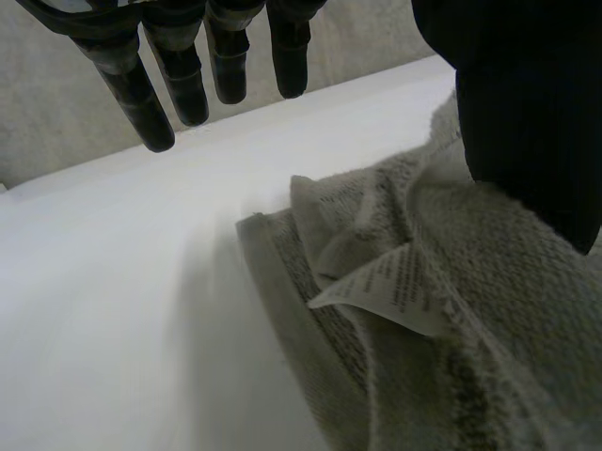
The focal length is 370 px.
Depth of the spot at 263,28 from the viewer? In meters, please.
I'd say 0.574 m.

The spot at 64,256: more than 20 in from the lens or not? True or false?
false

